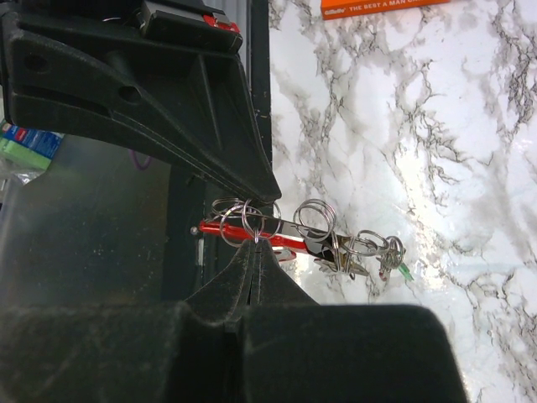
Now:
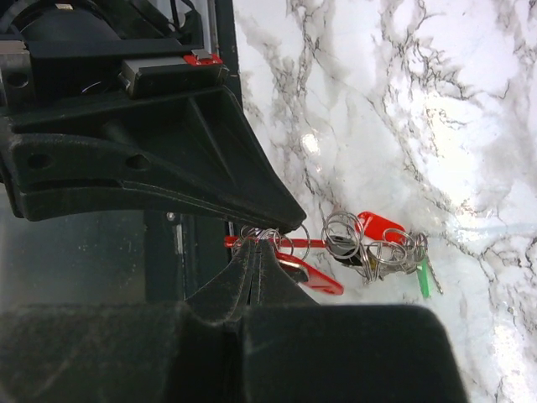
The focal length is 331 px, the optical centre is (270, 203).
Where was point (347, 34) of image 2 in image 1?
[367, 98]
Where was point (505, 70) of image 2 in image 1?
[490, 144]
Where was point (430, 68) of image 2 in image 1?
[432, 134]
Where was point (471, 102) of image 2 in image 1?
[463, 165]
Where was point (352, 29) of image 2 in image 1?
[372, 95]
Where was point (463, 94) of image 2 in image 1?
[458, 158]
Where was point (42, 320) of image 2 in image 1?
on the gripper
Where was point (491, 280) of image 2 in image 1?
[474, 307]
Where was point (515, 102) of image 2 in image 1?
[497, 169]
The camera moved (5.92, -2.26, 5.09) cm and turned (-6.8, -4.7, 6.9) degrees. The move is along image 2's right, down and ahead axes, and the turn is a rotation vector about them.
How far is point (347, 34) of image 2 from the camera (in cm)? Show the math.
Match in image 1: (367, 98)
Lens distortion: small
Without the rotation = (367, 98) rotated by (6.8, 4.7, -6.9) degrees = (386, 36)
Disparity in x = 386 - 347 = 39 px
Pixels from centre = 386 - 270 = 116 px
Depth = (focal length * move right - pixels from centre * move ahead) / disparity = (331 * 5.92 - 116 * 5.09) / 39 = (1959.52 - 590.44) / 39 = 1369.08 / 39 = 35.1 cm
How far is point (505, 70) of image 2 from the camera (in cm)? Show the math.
Match in image 1: (490, 144)
Lens distortion: small
Without the rotation = (490, 144) rotated by (6.8, 4.7, -6.9) degrees = (528, 67)
Disparity in x = 528 - 505 = 23 px
Pixels from centre = 528 - 270 = 258 px
Depth = (focal length * move right - pixels from centre * move ahead) / disparity = (331 * 5.92 - 258 * 5.09) / 23 = (1959.52 - 1313.22) / 23 = 646.3 / 23 = 28.1 cm
